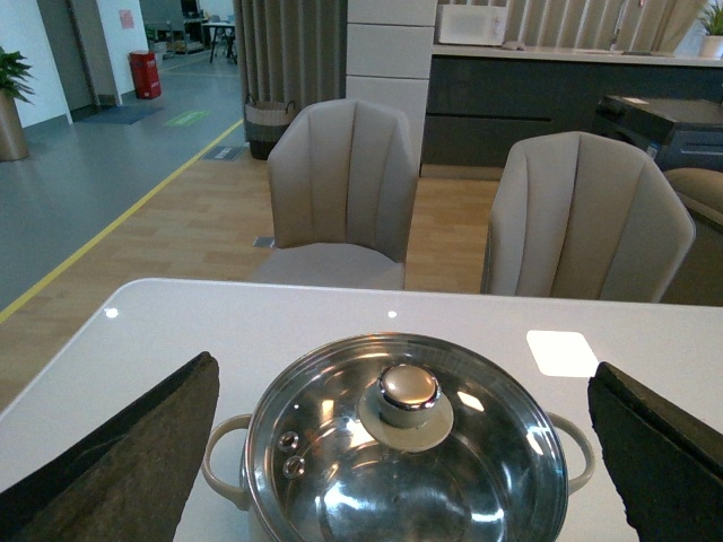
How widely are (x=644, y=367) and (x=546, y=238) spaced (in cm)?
54.5

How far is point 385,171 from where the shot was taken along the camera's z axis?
55.39 inches

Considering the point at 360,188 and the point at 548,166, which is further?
the point at 360,188

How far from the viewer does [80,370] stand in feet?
1.99

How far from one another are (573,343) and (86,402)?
690 mm

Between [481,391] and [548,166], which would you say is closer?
[481,391]

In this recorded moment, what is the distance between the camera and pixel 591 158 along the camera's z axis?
1118 millimetres

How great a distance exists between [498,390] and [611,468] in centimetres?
32.1

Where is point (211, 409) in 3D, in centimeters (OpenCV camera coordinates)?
(-3.2, 2.9, 9.8)

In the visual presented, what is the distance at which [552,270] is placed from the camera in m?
1.20

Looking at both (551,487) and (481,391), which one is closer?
(551,487)

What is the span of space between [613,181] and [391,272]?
650 millimetres

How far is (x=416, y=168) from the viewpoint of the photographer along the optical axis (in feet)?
4.40

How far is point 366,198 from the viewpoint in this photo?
1479 millimetres

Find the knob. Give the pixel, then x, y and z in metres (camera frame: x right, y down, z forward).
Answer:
[407, 390], at (0.032, 0.077, 0.310)

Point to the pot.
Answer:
[407, 464]

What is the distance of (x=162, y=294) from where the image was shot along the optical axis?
775 millimetres

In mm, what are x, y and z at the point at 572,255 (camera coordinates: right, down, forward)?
(554, -58, 1177)

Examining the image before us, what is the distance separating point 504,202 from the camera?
3.543 feet
